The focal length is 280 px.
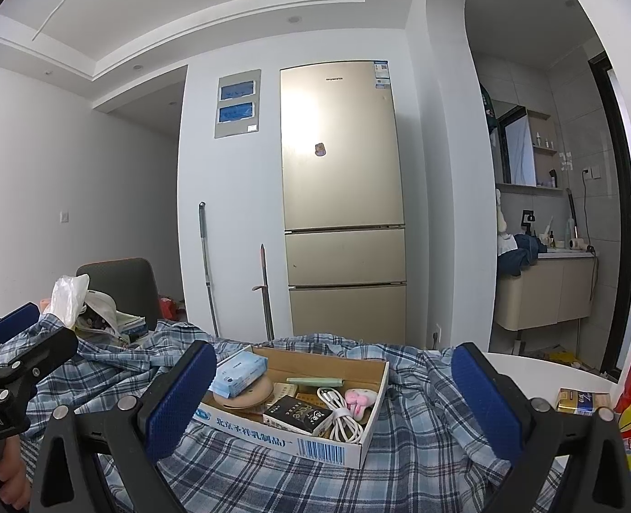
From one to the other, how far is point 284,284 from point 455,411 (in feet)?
5.104

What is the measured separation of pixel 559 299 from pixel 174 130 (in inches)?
166.42

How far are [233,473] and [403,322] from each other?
1089 millimetres

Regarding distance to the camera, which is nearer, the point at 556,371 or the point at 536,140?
the point at 556,371

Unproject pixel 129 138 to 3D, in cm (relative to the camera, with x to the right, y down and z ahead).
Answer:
(-218.0, -137.4, 252.0)

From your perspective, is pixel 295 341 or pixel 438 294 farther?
pixel 438 294

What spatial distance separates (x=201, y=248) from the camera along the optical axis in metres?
1.825

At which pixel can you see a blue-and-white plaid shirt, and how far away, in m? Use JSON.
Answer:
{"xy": [423, 413], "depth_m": 0.284}

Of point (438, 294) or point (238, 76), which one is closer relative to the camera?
point (438, 294)

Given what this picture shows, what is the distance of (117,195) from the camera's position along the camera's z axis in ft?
7.956

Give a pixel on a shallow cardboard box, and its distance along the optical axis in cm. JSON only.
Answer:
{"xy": [286, 438], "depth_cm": 24.1}

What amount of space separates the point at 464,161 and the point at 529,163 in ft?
2.759

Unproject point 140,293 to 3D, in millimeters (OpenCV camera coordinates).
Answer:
(-680, 138, 923)

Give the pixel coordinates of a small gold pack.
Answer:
[580, 402]

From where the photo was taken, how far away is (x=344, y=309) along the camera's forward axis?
3.997 feet

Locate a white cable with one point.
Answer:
[340, 411]

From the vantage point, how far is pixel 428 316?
5.477 feet

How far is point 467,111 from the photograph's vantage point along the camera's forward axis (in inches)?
44.02

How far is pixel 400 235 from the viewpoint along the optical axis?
1160 millimetres

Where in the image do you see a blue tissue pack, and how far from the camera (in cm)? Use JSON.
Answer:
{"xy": [238, 370], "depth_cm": 32.7}

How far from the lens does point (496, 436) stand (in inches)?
2.37

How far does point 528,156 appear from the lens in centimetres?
145.2
